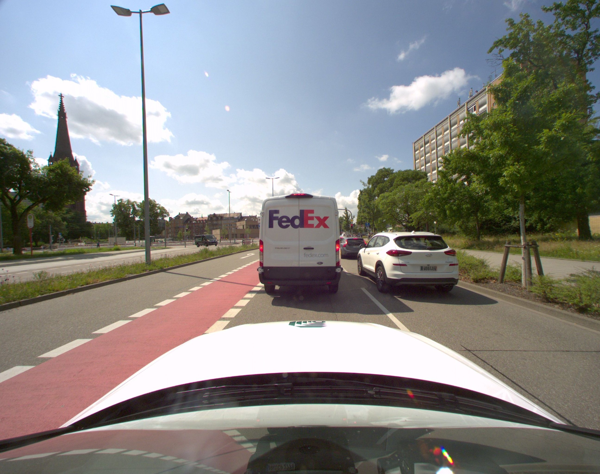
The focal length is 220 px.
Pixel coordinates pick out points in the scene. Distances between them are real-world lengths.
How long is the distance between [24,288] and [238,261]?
858cm

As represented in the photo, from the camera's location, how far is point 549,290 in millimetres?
4599

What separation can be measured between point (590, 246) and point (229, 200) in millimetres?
53628

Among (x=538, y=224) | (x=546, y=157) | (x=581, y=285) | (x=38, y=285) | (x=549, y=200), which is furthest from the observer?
(x=538, y=224)

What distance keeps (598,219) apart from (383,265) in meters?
26.9

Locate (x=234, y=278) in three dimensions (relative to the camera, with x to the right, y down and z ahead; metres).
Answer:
(-2.59, 1.58, 8.38)

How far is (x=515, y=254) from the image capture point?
474 inches

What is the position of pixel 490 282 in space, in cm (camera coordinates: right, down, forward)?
(536, 133, 645)

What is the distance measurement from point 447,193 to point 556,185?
5.32m

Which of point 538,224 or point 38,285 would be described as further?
point 538,224

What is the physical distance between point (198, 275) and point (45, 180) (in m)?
25.8

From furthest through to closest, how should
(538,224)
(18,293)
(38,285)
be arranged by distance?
1. (538,224)
2. (38,285)
3. (18,293)

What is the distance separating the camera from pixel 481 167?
19.8ft

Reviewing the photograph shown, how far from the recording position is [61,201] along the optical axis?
2348 cm

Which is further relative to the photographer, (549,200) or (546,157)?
(549,200)

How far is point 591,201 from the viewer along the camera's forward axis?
11.8 metres

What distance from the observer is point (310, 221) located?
5.34 metres

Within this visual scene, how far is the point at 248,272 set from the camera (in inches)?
374

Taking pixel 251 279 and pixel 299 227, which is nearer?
pixel 299 227

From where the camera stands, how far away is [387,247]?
592 cm

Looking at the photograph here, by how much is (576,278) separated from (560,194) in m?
12.8

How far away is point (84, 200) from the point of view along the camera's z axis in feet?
80.7

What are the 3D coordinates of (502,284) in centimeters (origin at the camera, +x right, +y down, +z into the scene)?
(539, 130, 611)
